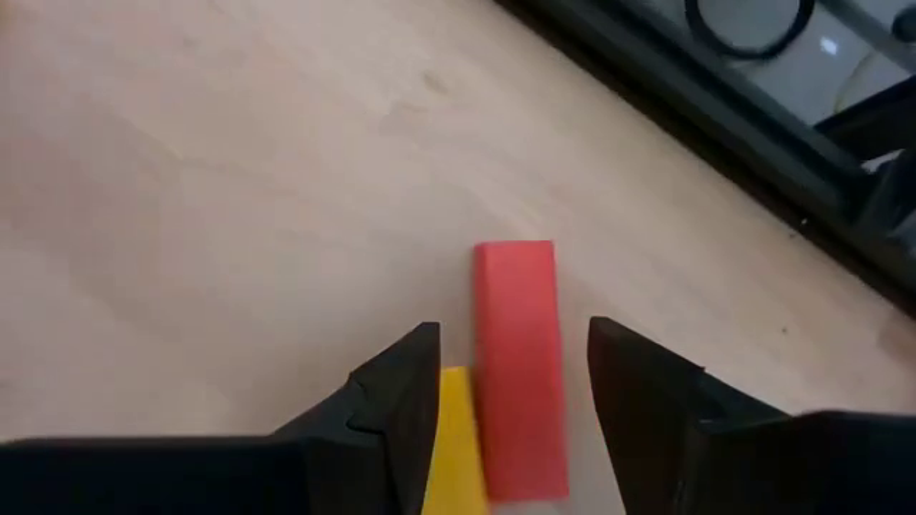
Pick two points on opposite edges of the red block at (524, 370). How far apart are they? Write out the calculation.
Real size: about 2.4 cm
Opposite edges: (476, 373), (560, 368)
Size in the image = sqrt((560 - 476)^2 + (373 - 368)^2) = 84 px
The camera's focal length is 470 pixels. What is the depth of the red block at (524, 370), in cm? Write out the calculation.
Depth = focal length * real size / size in the image = 470 * 2.4 / 84 = 13.4 cm
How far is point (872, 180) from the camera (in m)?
0.143
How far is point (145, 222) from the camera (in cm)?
13.9
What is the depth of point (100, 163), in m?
0.139
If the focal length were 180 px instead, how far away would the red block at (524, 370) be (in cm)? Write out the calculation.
Depth = focal length * real size / size in the image = 180 * 2.4 / 84 = 5.1 cm
